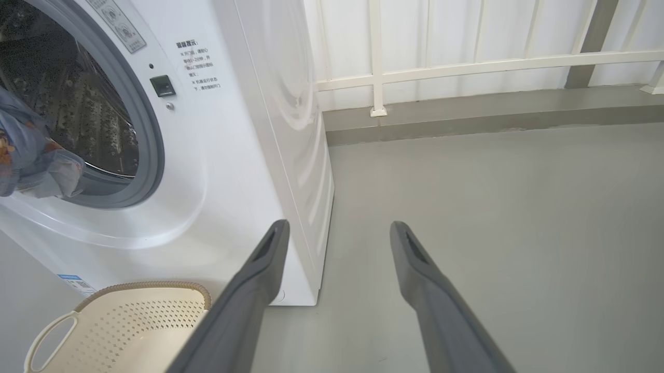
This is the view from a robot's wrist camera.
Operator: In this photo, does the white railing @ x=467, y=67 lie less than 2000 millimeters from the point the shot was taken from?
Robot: Yes.
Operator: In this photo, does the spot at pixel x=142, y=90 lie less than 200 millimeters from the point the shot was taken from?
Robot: No.
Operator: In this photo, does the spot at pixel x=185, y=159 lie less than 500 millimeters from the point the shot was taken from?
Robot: Yes.
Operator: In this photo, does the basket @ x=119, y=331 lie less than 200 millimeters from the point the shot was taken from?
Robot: No.
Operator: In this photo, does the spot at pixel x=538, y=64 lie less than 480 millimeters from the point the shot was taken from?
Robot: No.
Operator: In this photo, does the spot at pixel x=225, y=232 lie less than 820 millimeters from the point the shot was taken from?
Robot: Yes.
